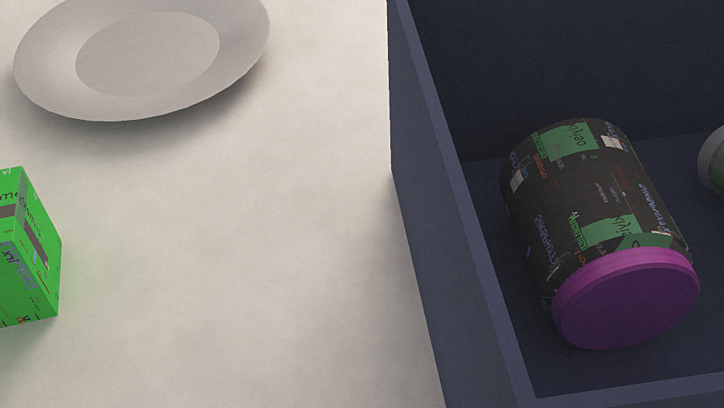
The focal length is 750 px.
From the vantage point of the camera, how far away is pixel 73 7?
2.406 ft

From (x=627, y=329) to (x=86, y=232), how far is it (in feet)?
1.244

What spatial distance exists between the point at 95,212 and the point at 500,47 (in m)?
0.320

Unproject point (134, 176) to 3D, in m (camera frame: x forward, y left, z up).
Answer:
(0.590, 0.179, 0.022)

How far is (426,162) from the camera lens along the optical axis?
1.293 ft

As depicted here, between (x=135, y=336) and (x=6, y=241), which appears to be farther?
(x=135, y=336)

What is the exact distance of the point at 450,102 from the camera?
1.746 ft

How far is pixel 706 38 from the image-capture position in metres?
0.521

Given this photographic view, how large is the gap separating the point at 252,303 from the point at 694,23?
35.4 centimetres

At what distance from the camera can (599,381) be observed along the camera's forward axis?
0.446 meters

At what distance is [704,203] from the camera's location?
1.764ft

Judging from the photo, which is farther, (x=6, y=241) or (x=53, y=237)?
(x=53, y=237)

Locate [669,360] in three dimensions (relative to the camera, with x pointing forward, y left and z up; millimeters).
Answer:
(453, -186, -94)

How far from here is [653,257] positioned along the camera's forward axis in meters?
0.400

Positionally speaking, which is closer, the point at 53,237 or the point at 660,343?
the point at 660,343

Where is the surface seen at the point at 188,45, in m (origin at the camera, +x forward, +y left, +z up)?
(0.700, 0.162, 0.148)

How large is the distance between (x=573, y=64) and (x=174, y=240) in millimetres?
309

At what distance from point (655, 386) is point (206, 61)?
0.524 metres

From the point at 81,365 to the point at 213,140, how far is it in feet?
0.707

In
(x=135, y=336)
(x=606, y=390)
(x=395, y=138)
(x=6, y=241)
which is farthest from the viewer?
(x=395, y=138)

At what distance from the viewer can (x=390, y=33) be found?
474mm

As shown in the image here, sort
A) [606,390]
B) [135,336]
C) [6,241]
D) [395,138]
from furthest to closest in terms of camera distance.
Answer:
1. [395,138]
2. [135,336]
3. [6,241]
4. [606,390]

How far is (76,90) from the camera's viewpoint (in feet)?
2.151
